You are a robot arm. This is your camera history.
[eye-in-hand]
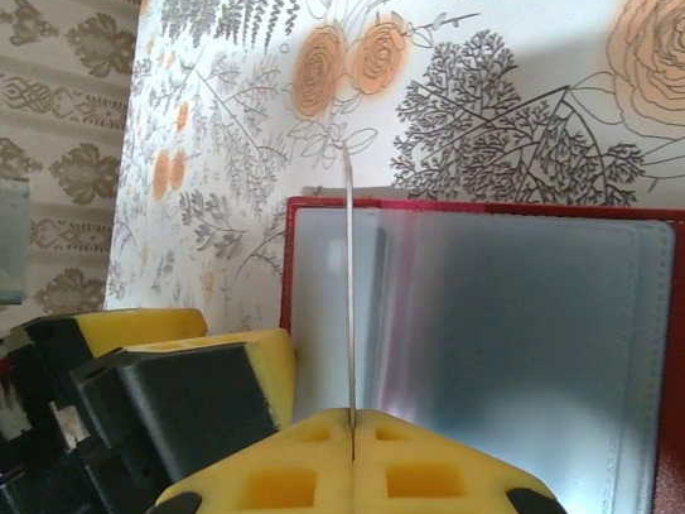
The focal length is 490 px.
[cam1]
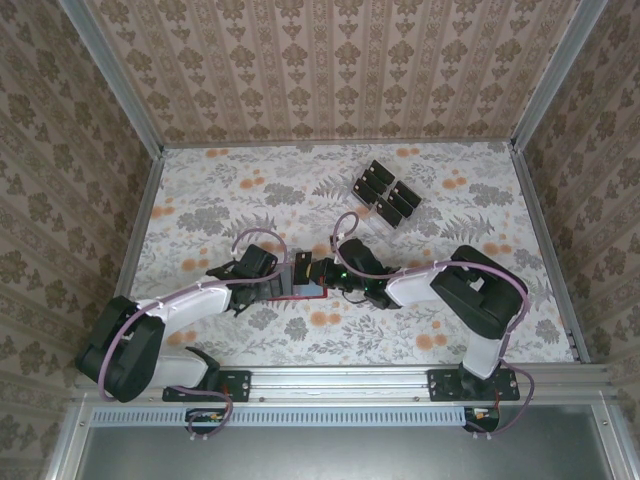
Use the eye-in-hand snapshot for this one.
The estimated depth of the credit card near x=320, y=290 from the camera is 17.7 cm.
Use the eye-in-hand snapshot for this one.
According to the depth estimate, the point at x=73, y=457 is 14.6 cm from the camera.
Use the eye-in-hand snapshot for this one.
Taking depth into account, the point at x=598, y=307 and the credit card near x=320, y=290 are 9.9 cm apart.
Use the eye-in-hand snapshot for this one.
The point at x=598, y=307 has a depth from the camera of 9.7 cm.
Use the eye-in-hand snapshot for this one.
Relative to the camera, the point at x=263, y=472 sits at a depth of 7.1 cm.
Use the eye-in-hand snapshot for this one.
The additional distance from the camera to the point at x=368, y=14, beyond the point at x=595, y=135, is 7.2 cm.
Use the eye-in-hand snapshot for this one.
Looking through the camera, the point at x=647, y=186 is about 10.2 cm away.
